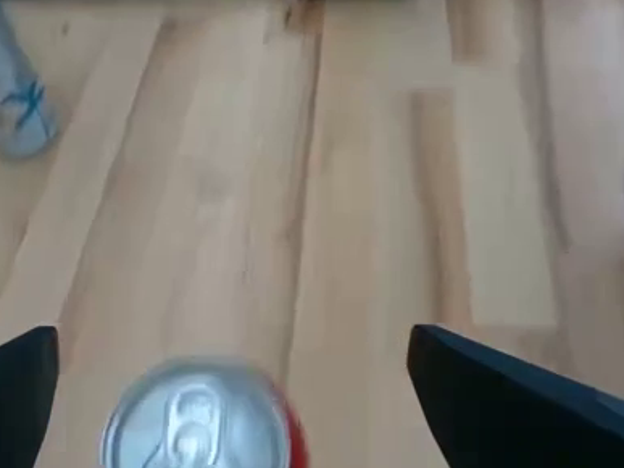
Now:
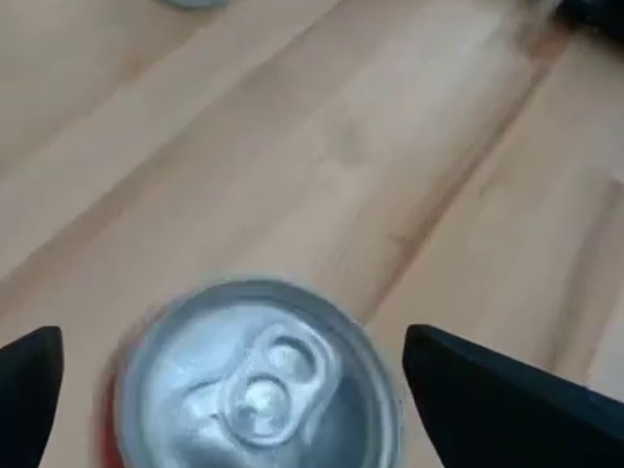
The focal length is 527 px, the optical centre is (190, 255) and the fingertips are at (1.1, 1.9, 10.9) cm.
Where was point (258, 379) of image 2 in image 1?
[184, 429]
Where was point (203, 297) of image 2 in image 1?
[140, 388]
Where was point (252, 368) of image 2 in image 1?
[177, 425]
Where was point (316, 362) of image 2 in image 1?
[215, 399]
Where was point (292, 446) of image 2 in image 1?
[221, 460]
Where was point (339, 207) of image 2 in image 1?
[227, 233]
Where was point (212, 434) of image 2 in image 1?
out of view
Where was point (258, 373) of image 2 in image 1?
[184, 423]
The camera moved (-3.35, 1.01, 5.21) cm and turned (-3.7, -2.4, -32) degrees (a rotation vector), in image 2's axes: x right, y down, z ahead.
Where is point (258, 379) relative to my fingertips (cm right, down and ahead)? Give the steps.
Match in image 1: (184, 429)
Lens distortion: small
Without the rotation = (184, 429) rotated by (3.7, 2.4, 32) degrees = (125, 370)
Shift in x = 125 - 258 = -133 px
Pixels from centre = 125 - 190 = -65 px
Depth = (focal length · move right - pixels from centre · move ahead) / shift = (527 · (-3.35) - (-65) · 5.21) / (-133) = (-1765.45 - (-338.65)) / (-133) = -1426.8 / (-133) = 10.7 cm
Right of the camera = (x - centre x) · depth / focal length = (258 - 190) · 10.7 / 527 = 1.4 cm
Down from the camera = (y - centre y) · depth / focal length = (379 - 255) · 10.7 / 527 = 2.5 cm
Offset = (right, down, depth) - fingertips = (1.4, 2.5, 10.7) - (1.1, 1.9, 10.9) = (0.3, 0.6, -0.2) cm
Between the fingers? yes
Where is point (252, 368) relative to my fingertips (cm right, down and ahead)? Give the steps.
Match in image 1: (177, 425)
Lens distortion: small
Without the rotation = (177, 425) rotated by (3.7, 2.4, 32) degrees = (121, 363)
Shift in x = 121 - 252 = -131 px
Pixels from centre = 121 - 190 = -69 px
Depth = (focal length · move right - pixels from centre · move ahead) / shift = (527 · (-3.35) - (-69) · 5.21) / (-131) = (-1765.45 - (-359.49)) / (-131) = -1405.96 / (-131) = 10.7 cm
Right of the camera = (x - centre x) · depth / focal length = (252 - 190) · 10.7 / 527 = 1.3 cm
Down from the camera = (y - centre y) · depth / focal length = (368 - 255) · 10.7 / 527 = 2.3 cm
Offset = (right, down, depth) - fingertips = (1.3, 2.3, 10.7) - (1.1, 1.9, 10.9) = (0.2, 0.4, -0.2) cm
Between the fingers? yes
